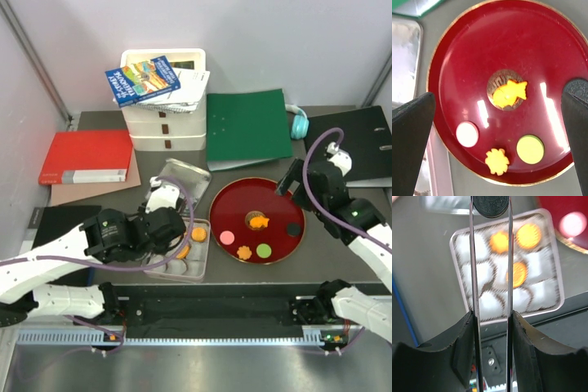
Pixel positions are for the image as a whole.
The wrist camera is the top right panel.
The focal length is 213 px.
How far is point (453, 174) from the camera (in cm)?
40.6
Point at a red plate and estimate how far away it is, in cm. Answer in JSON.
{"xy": [547, 44], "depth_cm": 33.7}
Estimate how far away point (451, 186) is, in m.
0.403
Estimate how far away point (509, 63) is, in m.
0.361
